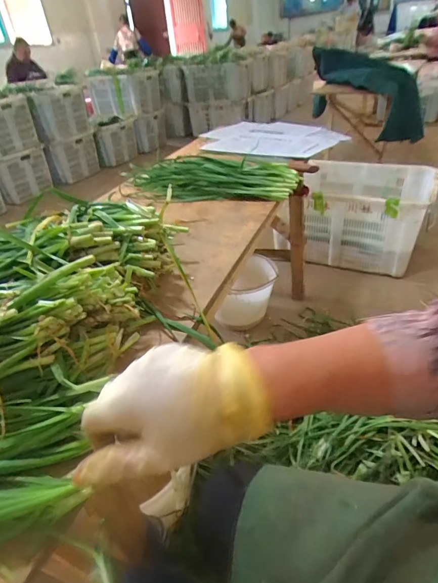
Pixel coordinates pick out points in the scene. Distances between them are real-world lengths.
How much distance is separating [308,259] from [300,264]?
0.36 m

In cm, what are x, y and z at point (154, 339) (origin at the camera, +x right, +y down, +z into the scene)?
(-8.5, 6.2, 47.6)

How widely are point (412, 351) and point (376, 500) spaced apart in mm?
226

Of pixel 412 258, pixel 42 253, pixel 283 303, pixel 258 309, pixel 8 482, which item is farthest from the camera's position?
pixel 412 258

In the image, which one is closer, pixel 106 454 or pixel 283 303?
pixel 106 454

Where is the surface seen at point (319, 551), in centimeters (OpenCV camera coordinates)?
(10.3, 26.6, 37.3)

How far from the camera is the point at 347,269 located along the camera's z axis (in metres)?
1.84

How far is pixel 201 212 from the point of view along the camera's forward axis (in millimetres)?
821

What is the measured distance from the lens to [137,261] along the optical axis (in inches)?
18.95

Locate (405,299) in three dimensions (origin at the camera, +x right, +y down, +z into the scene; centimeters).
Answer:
(80.5, 3.6, 157.5)

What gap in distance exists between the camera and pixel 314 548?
37.5 centimetres

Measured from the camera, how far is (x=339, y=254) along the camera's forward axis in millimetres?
1805

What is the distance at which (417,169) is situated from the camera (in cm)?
176.7

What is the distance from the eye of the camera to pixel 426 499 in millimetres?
360

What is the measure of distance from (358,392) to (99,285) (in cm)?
27.2

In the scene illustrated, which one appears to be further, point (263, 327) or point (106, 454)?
point (263, 327)

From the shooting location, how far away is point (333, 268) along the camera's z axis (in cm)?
188.3

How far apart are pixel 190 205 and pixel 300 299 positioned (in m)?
0.90

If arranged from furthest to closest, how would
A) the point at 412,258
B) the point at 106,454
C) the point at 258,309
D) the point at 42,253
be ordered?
the point at 412,258 → the point at 258,309 → the point at 42,253 → the point at 106,454

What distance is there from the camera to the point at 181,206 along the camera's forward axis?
86.0 centimetres

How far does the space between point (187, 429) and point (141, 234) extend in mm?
313

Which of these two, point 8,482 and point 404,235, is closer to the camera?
point 8,482

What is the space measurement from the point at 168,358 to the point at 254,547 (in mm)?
264
